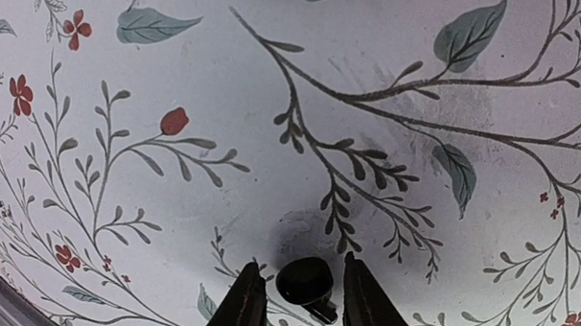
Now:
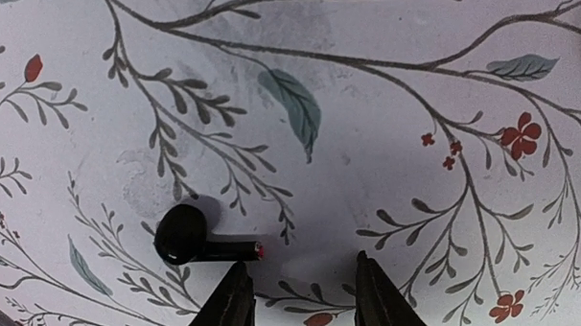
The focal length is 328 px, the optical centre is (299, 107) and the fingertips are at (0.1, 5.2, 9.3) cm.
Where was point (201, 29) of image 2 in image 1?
[386, 105]
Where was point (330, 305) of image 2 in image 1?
out of view
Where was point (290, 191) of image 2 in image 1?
[441, 241]
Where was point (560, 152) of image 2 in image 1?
out of view
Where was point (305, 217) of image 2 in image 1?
[448, 261]
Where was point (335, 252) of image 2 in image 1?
[463, 287]
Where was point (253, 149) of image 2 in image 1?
[419, 209]
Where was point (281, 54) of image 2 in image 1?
[453, 131]
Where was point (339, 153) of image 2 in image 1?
[484, 211]
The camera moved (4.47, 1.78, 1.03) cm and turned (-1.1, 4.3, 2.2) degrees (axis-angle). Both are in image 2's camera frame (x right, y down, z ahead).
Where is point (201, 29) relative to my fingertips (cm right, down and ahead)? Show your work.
In image 1: (386, 105)
Lens distortion: small
Without the rotation = (386, 105) rotated by (1.1, -4.3, -2.2) degrees = (360, 96)
Shift in x = 360 - 201 = 159 px
Pixels from centre = 360 - 299 = 61 px
Depth = (focal length * move right - pixels from centre * move ahead) / shift = (328 * 4.47 - 61 * 1.03) / 159 = (1466.16 - 62.83) / 159 = 1403.33 / 159 = 8.8 cm
Right of the camera: about -2.8 cm
Down from the camera: about -2.2 cm
Offset = (right, down, depth) - fingertips = (-2.8, -2.2, 8.8) - (0.1, 5.2, 9.3) = (-2.9, -7.4, -0.5) cm
Would closing now pinch that exact spot? no
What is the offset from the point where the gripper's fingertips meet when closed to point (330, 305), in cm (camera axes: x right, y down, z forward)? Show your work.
In image 1: out of view, so can't triangulate
Depth: about 9.6 cm
Right of the camera: about 1.0 cm
Down from the camera: about 6.7 cm
Offset = (right, down, depth) - fingertips = (1.0, 6.7, 9.6) - (0.1, 5.2, 9.3) = (0.9, 1.5, 0.3) cm
Would closing now pinch that exact spot? maybe
